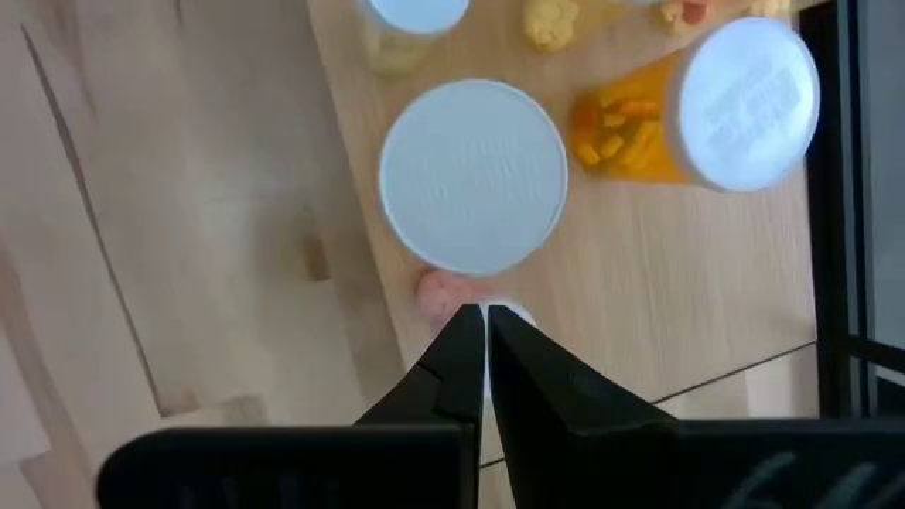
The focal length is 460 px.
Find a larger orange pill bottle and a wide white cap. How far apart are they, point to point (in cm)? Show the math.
Larger orange pill bottle: at (704, 120), depth ~ 11.5 cm
Wide white cap: at (473, 178), depth ~ 10.3 cm
Offset in the image plane ~ 6.2 cm
Depth offset = 11.5 - 10.3 = 1.2 cm
Total distance = sqrt(offset in the image plane**2 + depth offset**2) = sqrt(6.2**2 + 1.2**2) = 6.3 cm
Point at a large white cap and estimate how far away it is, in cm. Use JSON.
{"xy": [743, 96], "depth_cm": 11.6}
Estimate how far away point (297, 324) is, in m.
0.210
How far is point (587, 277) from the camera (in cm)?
19.0
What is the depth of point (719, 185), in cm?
11.8
